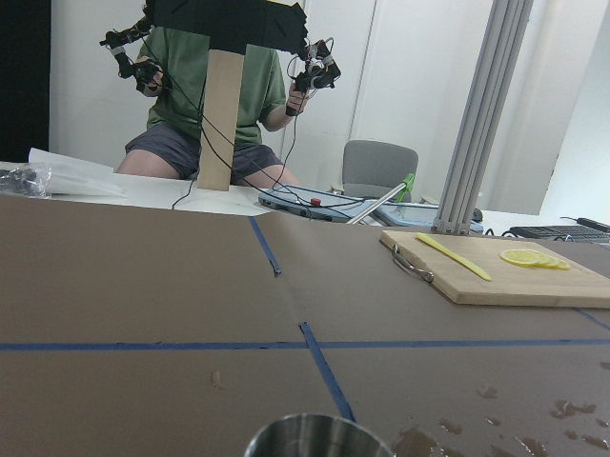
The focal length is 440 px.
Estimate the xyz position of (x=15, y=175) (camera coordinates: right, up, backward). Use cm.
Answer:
(-60.4, 11.6, -92.1)

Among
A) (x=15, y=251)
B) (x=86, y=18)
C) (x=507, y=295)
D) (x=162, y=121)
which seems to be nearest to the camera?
(x=15, y=251)

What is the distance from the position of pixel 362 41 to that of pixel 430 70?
49.5 centimetres

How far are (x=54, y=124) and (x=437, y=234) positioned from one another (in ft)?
7.15

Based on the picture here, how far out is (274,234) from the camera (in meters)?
0.69

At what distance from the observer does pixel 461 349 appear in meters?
0.45

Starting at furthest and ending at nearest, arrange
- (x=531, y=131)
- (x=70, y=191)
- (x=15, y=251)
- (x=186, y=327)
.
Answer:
(x=531, y=131) > (x=70, y=191) > (x=15, y=251) > (x=186, y=327)

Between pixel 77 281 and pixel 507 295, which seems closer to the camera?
pixel 77 281

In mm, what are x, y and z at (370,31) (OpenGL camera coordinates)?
(382, 1175, -2611)

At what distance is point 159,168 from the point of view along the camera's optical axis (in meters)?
1.44

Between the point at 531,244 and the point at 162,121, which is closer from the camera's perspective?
the point at 531,244

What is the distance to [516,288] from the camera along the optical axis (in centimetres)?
58.5

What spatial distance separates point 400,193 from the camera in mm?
1495

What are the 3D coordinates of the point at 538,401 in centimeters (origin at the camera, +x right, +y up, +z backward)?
(20.0, -14.7, -38.0)

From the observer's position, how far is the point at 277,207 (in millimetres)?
1236

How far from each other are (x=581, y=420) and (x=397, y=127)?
2.65 m

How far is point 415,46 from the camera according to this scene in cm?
271.3

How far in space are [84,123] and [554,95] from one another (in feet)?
8.33

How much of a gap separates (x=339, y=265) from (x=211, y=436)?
0.35 metres

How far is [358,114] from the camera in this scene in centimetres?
275.4

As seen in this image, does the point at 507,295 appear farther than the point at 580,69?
No

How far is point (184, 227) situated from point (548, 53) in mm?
2591

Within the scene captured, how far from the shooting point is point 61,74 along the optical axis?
7.192 ft
